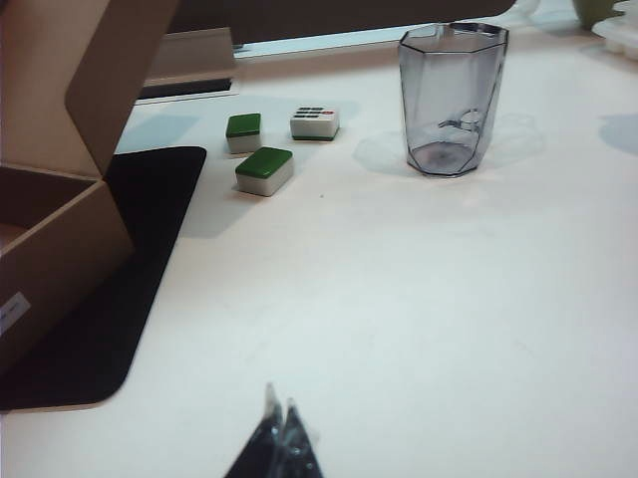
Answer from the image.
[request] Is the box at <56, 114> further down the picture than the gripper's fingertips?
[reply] no
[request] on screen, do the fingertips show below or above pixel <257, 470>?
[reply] above
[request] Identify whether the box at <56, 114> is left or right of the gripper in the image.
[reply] left
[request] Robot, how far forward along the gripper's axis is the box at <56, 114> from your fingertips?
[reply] 27 centimetres
